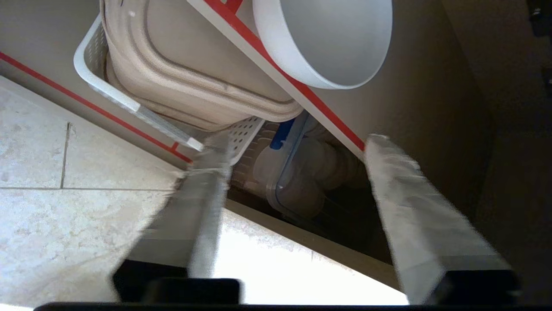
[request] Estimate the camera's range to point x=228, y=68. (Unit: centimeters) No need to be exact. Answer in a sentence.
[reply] I'd estimate 30 cm.
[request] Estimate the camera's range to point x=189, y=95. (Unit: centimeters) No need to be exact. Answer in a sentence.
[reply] I'd estimate 36 cm.
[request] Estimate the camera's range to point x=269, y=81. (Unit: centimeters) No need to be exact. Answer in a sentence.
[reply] I'd estimate 33 cm.
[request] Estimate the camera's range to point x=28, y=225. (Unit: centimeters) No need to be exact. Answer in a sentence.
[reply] I'd estimate 52 cm.
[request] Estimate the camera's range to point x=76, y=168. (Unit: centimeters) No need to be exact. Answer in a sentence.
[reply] I'd estimate 55 cm.
